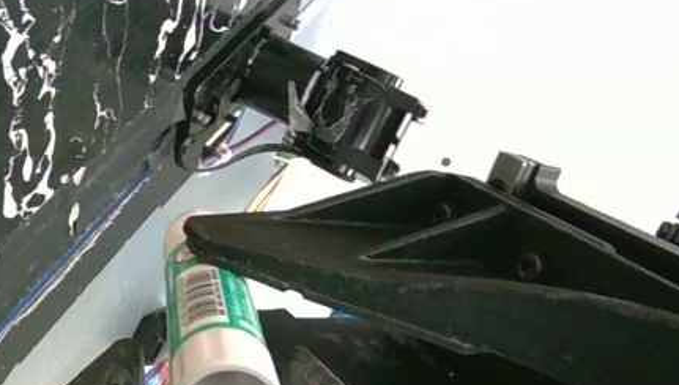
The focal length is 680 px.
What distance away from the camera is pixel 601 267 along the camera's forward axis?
0.157 meters

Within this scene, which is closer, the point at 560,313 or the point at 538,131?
the point at 560,313

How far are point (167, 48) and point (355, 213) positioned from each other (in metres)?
0.279

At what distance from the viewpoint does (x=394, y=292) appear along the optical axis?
146mm

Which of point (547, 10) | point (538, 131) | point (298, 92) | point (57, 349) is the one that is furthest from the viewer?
point (538, 131)

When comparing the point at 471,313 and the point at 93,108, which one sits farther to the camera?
the point at 93,108

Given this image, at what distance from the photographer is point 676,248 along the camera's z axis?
0.562 feet

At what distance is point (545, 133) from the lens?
0.846 meters

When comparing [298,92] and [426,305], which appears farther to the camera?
[298,92]

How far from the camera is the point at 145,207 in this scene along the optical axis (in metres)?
0.508

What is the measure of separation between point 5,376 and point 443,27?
1.998 ft

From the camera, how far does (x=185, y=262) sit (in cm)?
15.0

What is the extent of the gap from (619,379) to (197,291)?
0.276 feet

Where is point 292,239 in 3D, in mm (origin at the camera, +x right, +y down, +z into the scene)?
(-11, 11, 159)

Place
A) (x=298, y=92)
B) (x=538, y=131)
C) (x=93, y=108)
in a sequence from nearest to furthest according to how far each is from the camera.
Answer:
1. (x=93, y=108)
2. (x=298, y=92)
3. (x=538, y=131)

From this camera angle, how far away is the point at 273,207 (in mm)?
1005

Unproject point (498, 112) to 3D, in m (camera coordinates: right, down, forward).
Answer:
(0.180, -0.090, 0.850)

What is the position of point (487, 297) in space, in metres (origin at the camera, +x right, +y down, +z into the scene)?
(0.029, 0.021, 0.143)

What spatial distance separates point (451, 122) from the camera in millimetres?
876

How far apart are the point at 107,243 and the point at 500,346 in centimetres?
37.4

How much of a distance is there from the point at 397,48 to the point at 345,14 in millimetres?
73

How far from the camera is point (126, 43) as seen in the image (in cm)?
36.0

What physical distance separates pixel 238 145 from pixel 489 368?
516 mm
